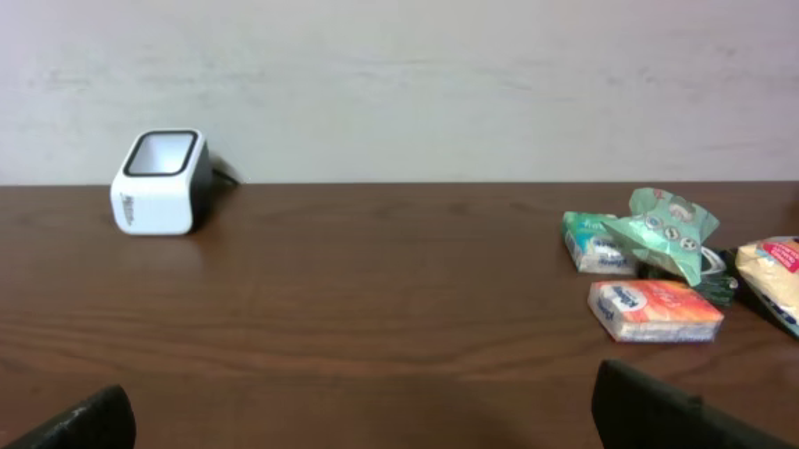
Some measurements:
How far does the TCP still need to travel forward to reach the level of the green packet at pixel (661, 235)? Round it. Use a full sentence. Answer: Counting only the direction the gripper points, the green packet at pixel (661, 235) is ahead of the jaw tips by 27 cm.
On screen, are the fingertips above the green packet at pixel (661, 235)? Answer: No.
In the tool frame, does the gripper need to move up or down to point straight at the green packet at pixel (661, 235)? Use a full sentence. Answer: In the end effector's frame, the vertical direction toward the green packet at pixel (661, 235) is down.
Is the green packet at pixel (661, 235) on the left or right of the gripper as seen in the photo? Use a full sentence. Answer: To grasp the green packet at pixel (661, 235), the jaws have to slide right.
